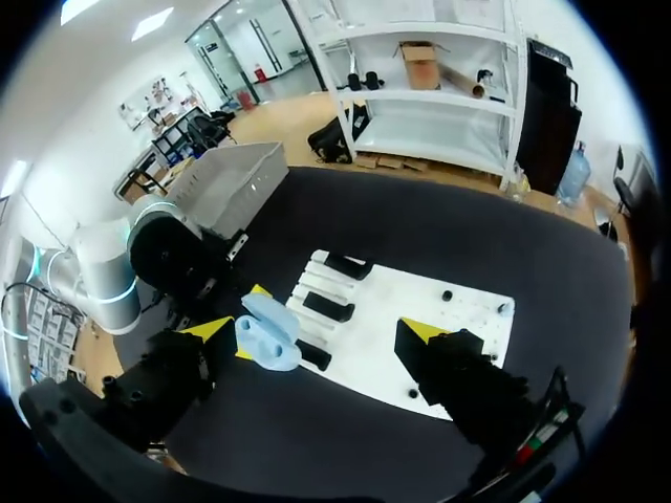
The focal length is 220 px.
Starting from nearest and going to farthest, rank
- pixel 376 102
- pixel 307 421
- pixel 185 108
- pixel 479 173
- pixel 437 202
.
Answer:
pixel 307 421, pixel 437 202, pixel 479 173, pixel 376 102, pixel 185 108

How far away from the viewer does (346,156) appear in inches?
62.93

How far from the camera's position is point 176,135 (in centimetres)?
258.3

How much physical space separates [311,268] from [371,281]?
89 millimetres

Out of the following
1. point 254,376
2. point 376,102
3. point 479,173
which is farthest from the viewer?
point 376,102

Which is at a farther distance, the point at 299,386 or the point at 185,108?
the point at 185,108

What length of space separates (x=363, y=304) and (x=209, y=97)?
4.592 meters

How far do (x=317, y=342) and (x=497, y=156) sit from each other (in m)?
1.559

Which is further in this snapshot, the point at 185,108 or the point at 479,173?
the point at 185,108

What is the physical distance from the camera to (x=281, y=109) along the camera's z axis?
114.18 inches

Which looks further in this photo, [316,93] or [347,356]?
[316,93]

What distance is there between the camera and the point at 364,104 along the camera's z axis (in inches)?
65.45

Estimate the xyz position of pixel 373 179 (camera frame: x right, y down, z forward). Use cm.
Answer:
(9.3, -11.9, 38.8)

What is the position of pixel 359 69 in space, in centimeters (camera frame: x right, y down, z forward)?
(27.5, -132.6, 127.8)

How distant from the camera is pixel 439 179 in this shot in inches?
49.45

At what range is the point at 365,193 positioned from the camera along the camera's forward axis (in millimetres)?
375

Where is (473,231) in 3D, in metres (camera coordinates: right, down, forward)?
(0.221, -0.020, 0.271)

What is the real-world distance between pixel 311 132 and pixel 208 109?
2.740 meters

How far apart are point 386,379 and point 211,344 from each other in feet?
0.674

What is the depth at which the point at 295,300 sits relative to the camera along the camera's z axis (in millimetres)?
299

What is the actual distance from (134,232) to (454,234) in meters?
0.379

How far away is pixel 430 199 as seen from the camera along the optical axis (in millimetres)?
325

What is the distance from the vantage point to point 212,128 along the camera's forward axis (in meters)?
2.063
